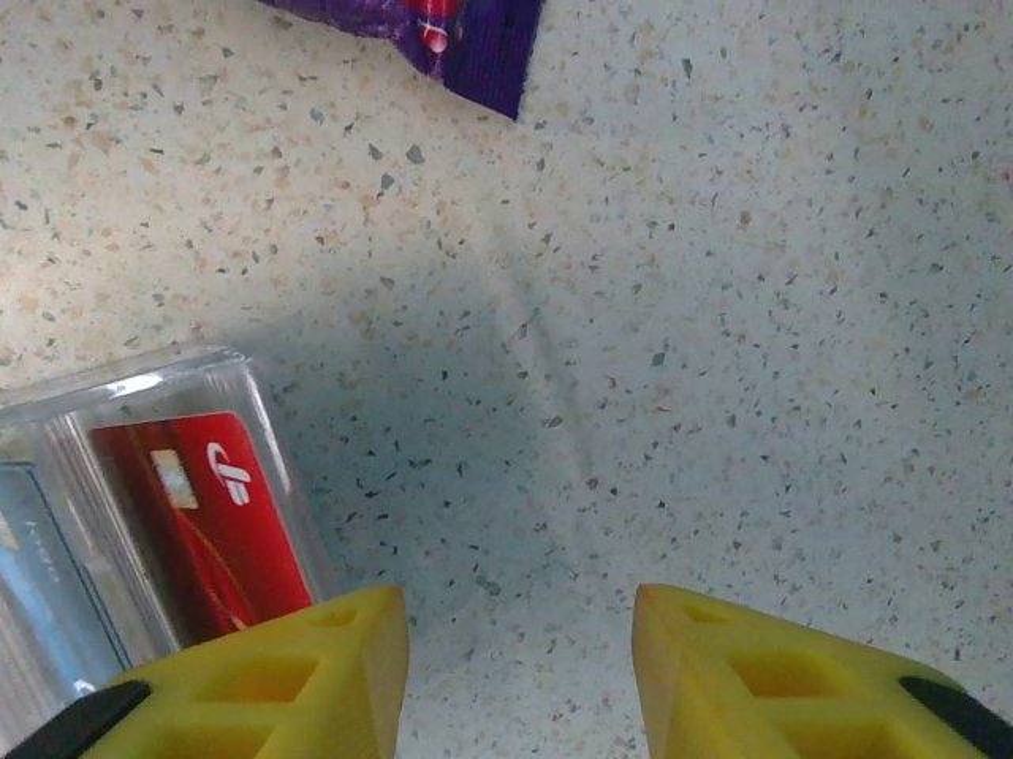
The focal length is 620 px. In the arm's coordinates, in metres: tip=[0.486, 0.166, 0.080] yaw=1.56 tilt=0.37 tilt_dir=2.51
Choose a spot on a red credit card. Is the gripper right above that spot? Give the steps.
Red credit card: at (198, 528)
Spot straight below the gripper: (459, 483)
Offset right in the image: about -0.050 m
Offset up in the image: about 0.009 m (as if seen from straight overhead; perspective puts the point's pixel below the landing spot)
Image right, in the arm's axes = (cos(yaw), sin(yaw)) = (cos(1.56), sin(1.56)) = (0.011, 1.000)
Image up, in the arm's axes = (-sin(yaw), cos(yaw)) = (-1.000, 0.011)
Move = offset right * image right + offset up * image up = -0.050 * (0.011, 1.000) + 0.009 * (-1.000, 0.011) = (-0.010, -0.050) m
New position = tip + move = (0.486, 0.166) + (-0.010, -0.050) = (0.476, 0.116) m
Length of the move = sqrt((-0.010)^2 + (-0.050)^2) = 0.051 m
Lined up (within 0.02 m)? 0.051 >= 0.02, so no
